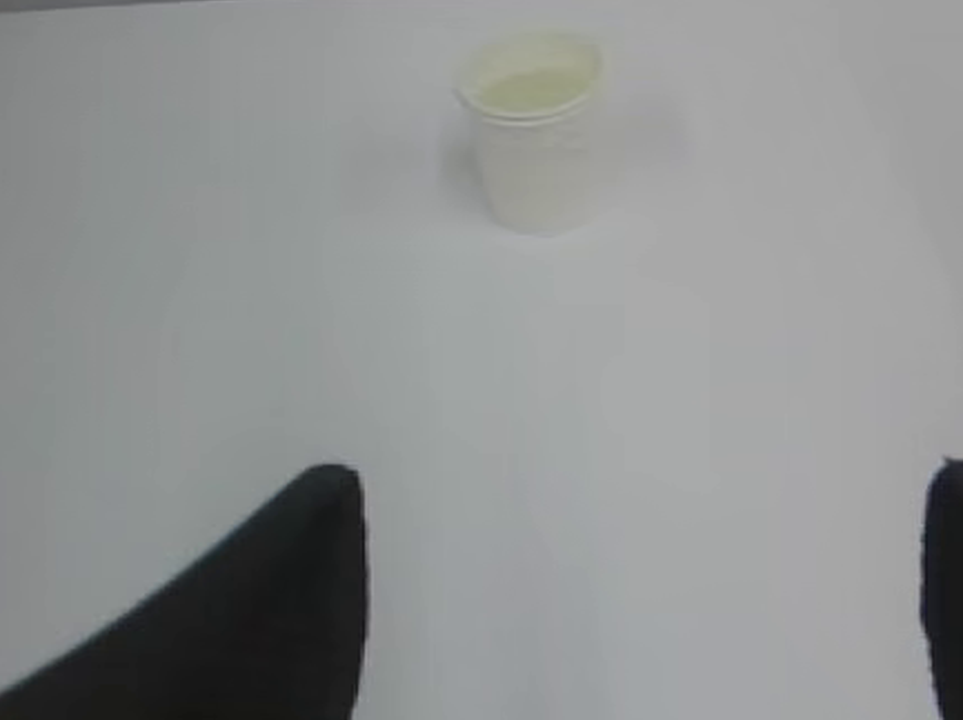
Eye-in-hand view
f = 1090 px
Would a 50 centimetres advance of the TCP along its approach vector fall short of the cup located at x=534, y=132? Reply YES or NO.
NO

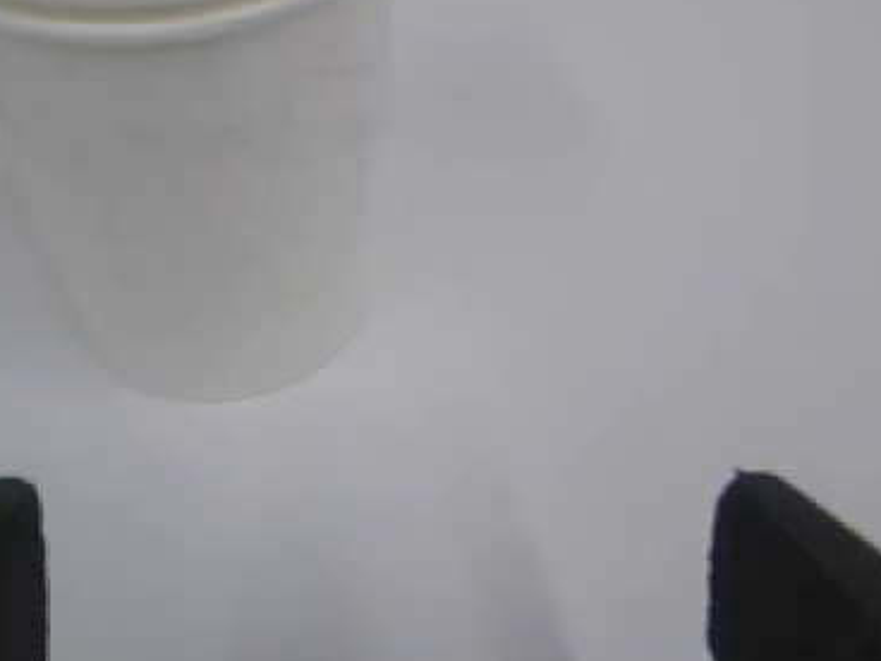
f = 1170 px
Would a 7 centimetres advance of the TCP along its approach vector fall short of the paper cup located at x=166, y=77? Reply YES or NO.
NO

